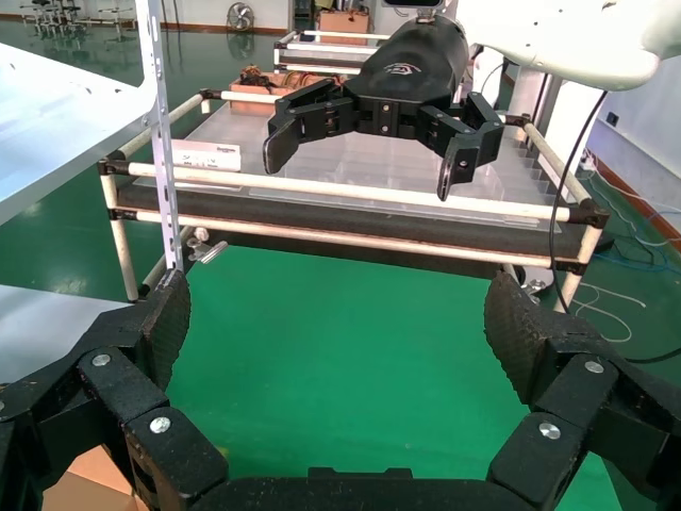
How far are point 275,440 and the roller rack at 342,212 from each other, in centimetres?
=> 63.7 cm.
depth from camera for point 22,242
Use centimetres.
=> 210.2 cm.
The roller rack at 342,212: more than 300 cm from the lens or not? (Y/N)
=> N.
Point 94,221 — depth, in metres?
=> 2.303 m.
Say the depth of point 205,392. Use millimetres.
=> 581 mm.
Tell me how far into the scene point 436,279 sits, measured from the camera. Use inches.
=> 32.4 in.
